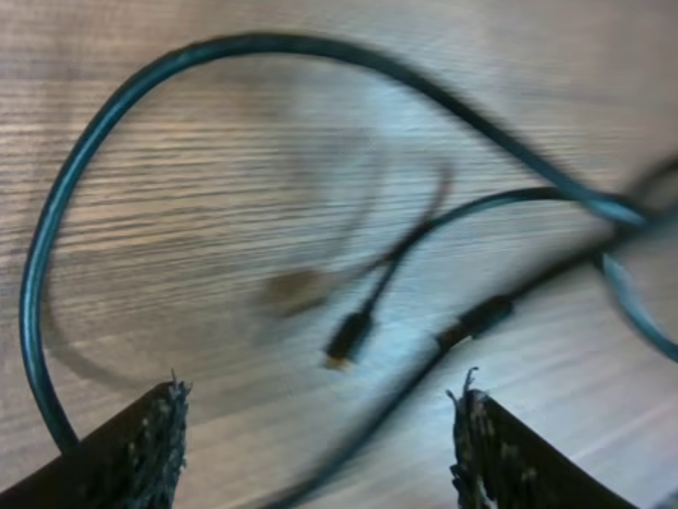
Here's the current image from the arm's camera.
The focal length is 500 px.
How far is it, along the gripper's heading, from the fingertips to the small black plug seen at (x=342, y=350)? Approx. 108 millimetres
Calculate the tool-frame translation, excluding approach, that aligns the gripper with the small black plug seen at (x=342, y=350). Right: 7 millimetres, down: 73 millimetres
